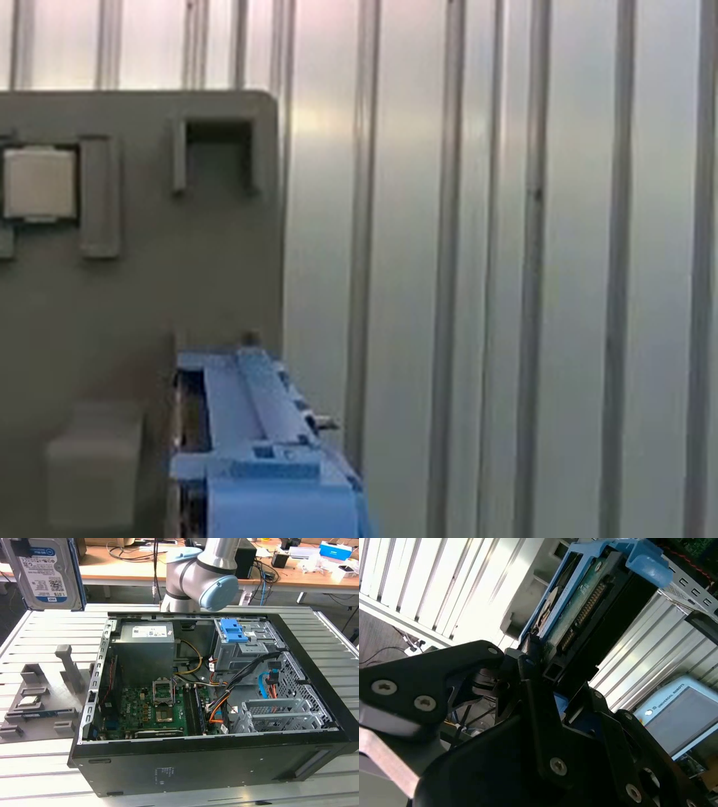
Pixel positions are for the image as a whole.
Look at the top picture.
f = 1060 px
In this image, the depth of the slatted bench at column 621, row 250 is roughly 51.3 centimetres.
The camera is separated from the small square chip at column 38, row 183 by 44.9 centimetres.
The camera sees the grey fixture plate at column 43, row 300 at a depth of 45.7 centimetres.
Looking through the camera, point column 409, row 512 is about 49.5 centimetres away.
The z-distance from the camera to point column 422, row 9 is 49.5 centimetres.
